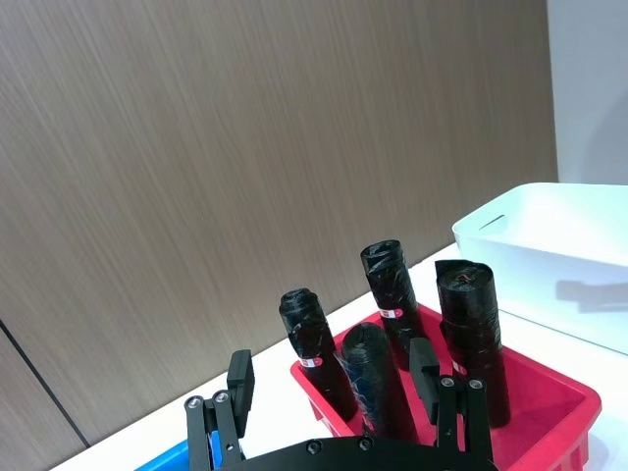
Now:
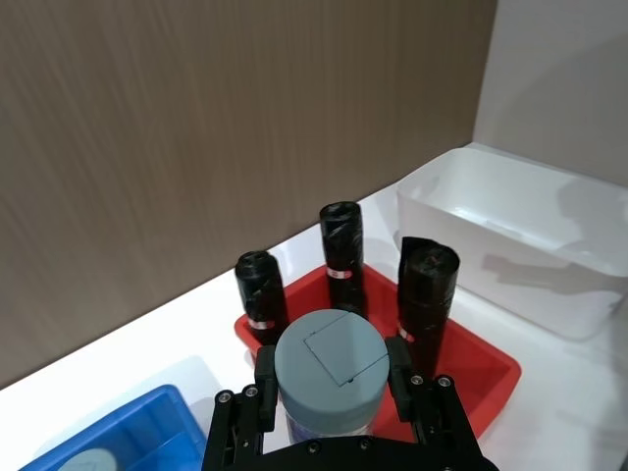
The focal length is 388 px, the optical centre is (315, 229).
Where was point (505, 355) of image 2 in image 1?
[579, 384]
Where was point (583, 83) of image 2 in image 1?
out of view
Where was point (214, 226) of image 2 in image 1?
[283, 285]
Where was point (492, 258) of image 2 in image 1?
[564, 284]
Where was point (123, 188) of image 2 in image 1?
[200, 254]
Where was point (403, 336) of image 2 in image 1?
[456, 369]
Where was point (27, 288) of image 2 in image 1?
[128, 343]
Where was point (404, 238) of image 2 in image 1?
[437, 262]
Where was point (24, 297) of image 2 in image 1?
[126, 351]
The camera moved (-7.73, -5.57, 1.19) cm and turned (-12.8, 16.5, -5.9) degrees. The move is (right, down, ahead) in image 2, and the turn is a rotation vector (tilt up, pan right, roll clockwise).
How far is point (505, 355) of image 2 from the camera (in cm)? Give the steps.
Same point in image 1: (579, 384)
Lens distortion: small
Without the rotation = (579, 384) rotated by (12.8, -16.5, 5.9) degrees = (419, 293)
Parallax in x = 419 - 505 = -86 px
Pixels from centre = 419 - 315 = 104 px
Depth = (focal length · move right - pixels from centre · move ahead) / parallax = (388 · (-7.73) - 104 · 1.19) / (-86) = (-2999.24 - 123.76) / (-86) = -3123 / (-86) = 36.3 cm
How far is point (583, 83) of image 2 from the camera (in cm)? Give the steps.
Same point in image 1: out of view, so can't triangulate
Depth ≈ 71.7 cm
